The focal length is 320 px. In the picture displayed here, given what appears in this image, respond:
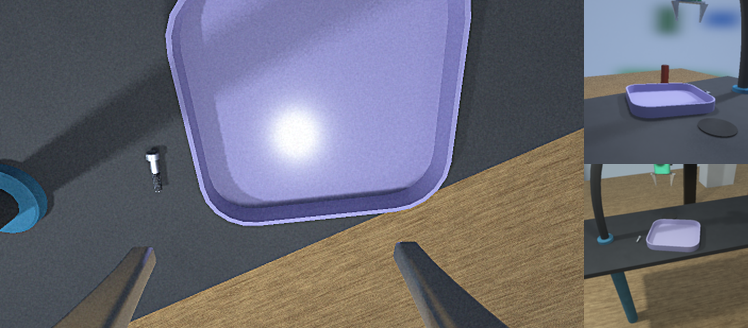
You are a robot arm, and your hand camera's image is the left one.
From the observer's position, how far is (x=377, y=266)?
1.619 metres

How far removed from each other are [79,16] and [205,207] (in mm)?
249

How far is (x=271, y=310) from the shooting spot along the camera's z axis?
1.710 m

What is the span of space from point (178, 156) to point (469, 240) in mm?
1600

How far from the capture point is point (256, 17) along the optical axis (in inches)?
12.72

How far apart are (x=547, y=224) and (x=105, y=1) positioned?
192.0cm

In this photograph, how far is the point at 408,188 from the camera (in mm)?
415

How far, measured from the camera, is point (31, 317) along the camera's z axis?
18.84 inches

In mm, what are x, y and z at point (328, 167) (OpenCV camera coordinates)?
(44, 4, 398)

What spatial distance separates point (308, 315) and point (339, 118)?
1621 millimetres

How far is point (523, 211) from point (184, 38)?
1716mm

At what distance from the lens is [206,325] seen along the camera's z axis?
1.731m

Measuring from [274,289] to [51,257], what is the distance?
1.341 metres

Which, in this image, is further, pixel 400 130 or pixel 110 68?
pixel 400 130

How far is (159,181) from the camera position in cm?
38.4

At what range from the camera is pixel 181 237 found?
0.432m

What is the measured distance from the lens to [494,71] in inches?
14.39

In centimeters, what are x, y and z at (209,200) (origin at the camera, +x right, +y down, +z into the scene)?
(-9.6, 4.4, 37.2)

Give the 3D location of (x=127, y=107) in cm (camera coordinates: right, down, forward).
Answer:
(-18.6, -6.3, 35.4)

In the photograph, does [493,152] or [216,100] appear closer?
[216,100]
